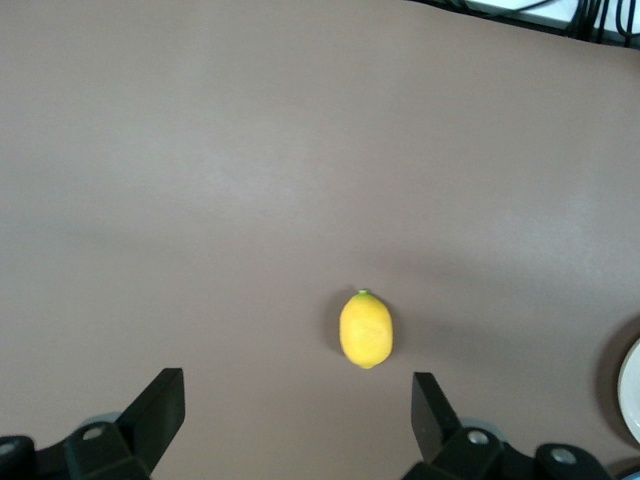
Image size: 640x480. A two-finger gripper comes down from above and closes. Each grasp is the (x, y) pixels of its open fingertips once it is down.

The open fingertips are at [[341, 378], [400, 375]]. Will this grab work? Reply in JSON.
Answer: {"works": false, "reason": "misses"}

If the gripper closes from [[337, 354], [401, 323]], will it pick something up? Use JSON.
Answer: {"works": true}

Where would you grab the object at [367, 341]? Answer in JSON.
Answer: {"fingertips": [[332, 328], [398, 327]]}

